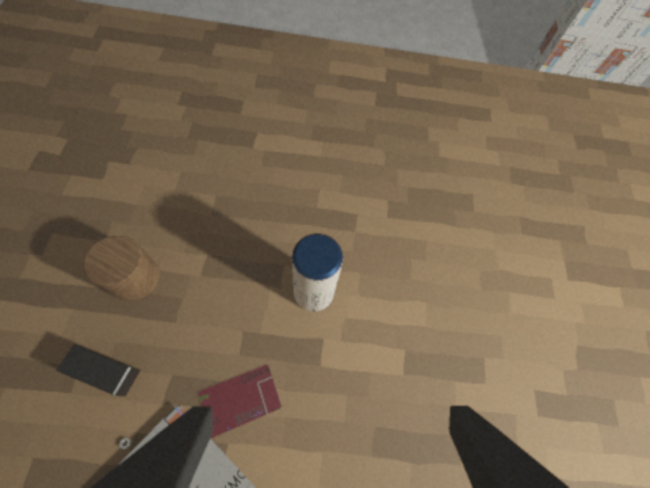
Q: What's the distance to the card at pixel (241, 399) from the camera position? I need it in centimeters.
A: Roughly 44.4 centimeters.
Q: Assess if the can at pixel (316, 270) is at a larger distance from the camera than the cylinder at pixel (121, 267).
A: No
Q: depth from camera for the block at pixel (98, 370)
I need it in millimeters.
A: It's roughly 420 millimeters from the lens.
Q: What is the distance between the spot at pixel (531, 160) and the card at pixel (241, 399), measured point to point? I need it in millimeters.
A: Just about 586 millimeters.
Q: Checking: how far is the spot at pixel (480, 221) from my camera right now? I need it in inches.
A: It's 22.3 inches away.
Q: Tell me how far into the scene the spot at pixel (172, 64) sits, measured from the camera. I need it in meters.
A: Estimated at 0.661 meters.
